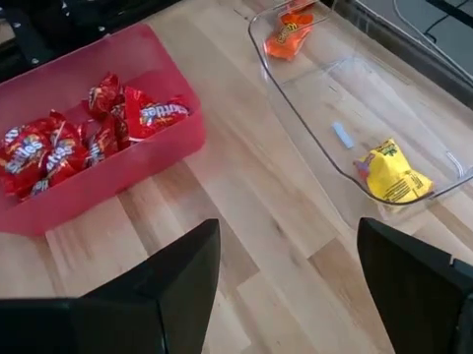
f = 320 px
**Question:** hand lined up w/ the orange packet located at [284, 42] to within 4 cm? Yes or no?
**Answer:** No.

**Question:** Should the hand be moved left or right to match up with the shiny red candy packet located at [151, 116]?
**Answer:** Measured against the claw, the shiny red candy packet located at [151, 116] lies left.

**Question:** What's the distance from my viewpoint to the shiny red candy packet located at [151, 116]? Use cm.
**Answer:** Along the camera's viewing axis, the shiny red candy packet located at [151, 116] is 38.9 cm out.

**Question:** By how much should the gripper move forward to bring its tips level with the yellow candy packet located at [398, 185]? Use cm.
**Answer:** The forward offset of the yellow candy packet located at [398, 185] from the gripper's fingertips along the tool axis is 20.1 cm.

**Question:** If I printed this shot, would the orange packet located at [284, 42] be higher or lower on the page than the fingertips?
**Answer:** In the shot, the orange packet located at [284, 42] appears higher than the fingertips.

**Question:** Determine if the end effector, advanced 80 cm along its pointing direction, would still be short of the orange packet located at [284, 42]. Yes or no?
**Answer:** No.

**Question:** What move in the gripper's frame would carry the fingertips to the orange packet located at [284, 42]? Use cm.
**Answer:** Measured from the fingertips in the tool frame, the orange packet located at [284, 42] lies 1.8 cm right, 7.5 cm up and 39.0 cm forward.

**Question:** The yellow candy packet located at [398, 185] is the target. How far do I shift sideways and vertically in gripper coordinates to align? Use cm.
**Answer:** The in-plane displacement from the gripper axis to the yellow candy packet located at [398, 185] amounts to 12.4 cm right and 6.5 cm down.

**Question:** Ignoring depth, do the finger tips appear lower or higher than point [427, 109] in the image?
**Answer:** In the image, the finger tips appear lower than point [427, 109].

